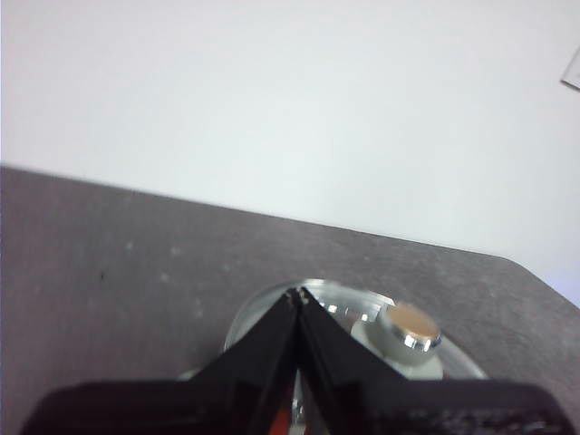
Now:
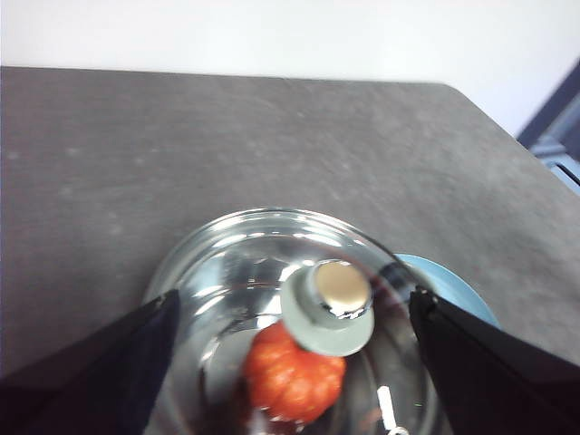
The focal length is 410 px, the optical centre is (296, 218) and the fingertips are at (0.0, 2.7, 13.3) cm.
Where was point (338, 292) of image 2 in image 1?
[409, 325]
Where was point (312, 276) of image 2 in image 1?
[385, 311]
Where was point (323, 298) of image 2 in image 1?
[396, 327]
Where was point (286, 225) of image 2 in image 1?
[357, 303]
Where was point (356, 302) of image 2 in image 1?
[426, 336]
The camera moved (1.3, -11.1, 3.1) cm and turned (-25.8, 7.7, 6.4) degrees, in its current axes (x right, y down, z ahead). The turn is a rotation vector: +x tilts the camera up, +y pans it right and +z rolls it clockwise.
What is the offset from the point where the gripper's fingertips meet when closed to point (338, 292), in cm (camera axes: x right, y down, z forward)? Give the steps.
In image 1: (409, 325)
Lens distortion: small
With the camera's turn undone = (409, 325) rotated by (25.8, -7.7, -6.4) degrees = (351, 127)
Disparity in y = 127 - 292 = -165 px
Pixels from centre = 127 - 218 = -91 px
Depth = (focal length * move down - pixels from centre * move ahead) / disparity = (410 * (-11.1) - (-91) * 3.1) / (-165) = (-4551 - (-282.1)) / (-165) = -4268.9 / (-165) = 25.9 cm
Right of the camera = (x - centre x) * depth / focal length = (338 - 296) * 25.9 / 410 = 2.7 cm
Down from the camera = (y - centre y) * depth / focal length = (292 - 218) * 25.9 / 410 = 4.7 cm
From the fingertips = (right, down, depth) - fingertips = (2.7, 4.7, 25.9) - (0.0, 2.7, 13.3) = (2.7, 2.0, 12.6) cm
Between the fingers? no
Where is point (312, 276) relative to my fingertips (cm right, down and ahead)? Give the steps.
In image 1: (385, 311)
Lens distortion: small
With the camera's turn undone = (385, 311) rotated by (25.8, -7.7, -6.4) degrees = (327, 116)
Disparity in y = 116 - 276 = -160 px
Pixels from centre = 116 - 218 = -102 px
Depth = (focal length * move down - pixels from centre * move ahead) / disparity = (410 * (-11.1) - (-102) * 3.1) / (-160) = (-4551 - (-316.2)) / (-160) = -4234.8 / (-160) = 26.5 cm
Right of the camera = (x - centre x) * depth / focal length = (312 - 296) * 26.5 / 410 = 1.0 cm
Down from the camera = (y - centre y) * depth / focal length = (276 - 218) * 26.5 / 410 = 3.7 cm
From the fingertips = (right, down, depth) - fingertips = (1.0, 3.7, 26.5) - (0.0, 2.7, 13.3) = (1.0, 1.0, 13.2) cm
Between the fingers? no
